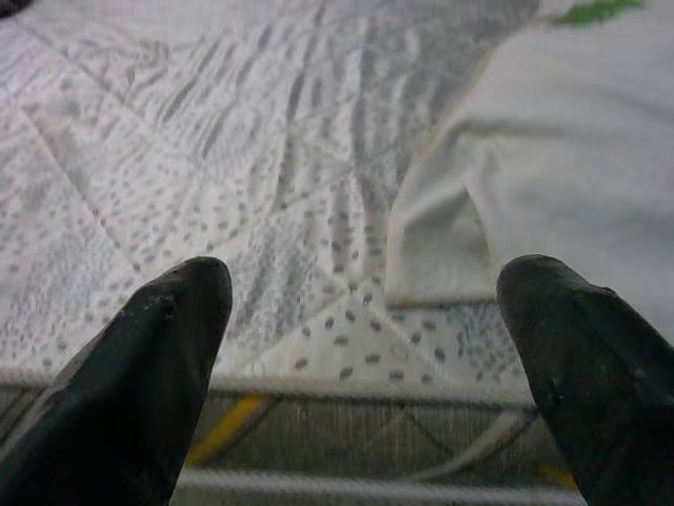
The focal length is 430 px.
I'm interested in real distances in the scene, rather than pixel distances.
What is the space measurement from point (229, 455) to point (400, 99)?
0.374 m

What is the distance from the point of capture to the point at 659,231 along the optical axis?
194 mm

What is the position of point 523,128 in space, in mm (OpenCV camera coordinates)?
(101, -69, 231)

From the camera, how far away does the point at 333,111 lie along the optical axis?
449mm

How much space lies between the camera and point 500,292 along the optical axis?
0.103 metres

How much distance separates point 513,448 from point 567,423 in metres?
0.190

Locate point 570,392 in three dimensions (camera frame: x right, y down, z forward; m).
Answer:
(0.039, 0.023, 0.071)

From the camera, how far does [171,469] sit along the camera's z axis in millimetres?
72

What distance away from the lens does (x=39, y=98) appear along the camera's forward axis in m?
0.540

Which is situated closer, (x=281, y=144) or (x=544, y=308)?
(x=544, y=308)

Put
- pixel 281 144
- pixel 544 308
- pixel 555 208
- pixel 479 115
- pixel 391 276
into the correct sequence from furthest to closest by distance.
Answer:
pixel 281 144
pixel 391 276
pixel 479 115
pixel 555 208
pixel 544 308

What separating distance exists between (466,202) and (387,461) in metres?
0.160

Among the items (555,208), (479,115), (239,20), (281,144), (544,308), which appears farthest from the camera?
(239,20)

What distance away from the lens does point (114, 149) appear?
1.435 feet

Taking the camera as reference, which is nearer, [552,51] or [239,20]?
[552,51]

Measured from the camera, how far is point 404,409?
0.776 ft

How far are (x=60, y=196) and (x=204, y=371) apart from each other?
0.387 metres

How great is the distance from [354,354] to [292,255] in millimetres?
93

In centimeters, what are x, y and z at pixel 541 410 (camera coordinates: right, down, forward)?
(3.9, 3.0, 8.1)

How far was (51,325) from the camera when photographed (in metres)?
0.291

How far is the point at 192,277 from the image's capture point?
8.3cm

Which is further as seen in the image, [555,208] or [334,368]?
[334,368]

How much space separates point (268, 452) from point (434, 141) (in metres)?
0.219
